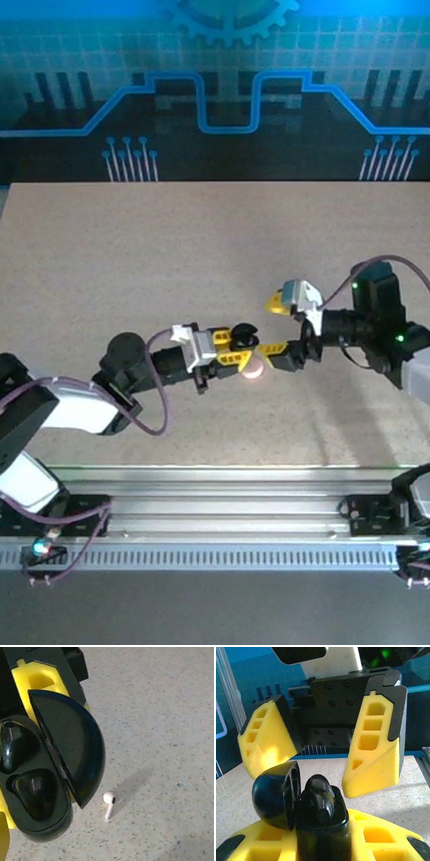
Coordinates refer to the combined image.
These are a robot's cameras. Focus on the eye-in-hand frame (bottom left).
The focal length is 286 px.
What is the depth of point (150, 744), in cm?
39.7
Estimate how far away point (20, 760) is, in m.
0.101
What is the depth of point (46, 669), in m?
0.131
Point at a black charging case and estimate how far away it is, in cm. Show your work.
Location: (33, 789)
Edges: (5, 800), (91, 715)
Span in pixels = √((91 − 5)² + (800 − 715)²) = 121 px
True span ≈ 4.1 cm
Depth = focal length × true span ÷ span in pixels = 286 × 4.1 ÷ 121 = 9.7 cm
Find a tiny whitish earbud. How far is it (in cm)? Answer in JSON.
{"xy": [111, 802], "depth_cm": 31.7}
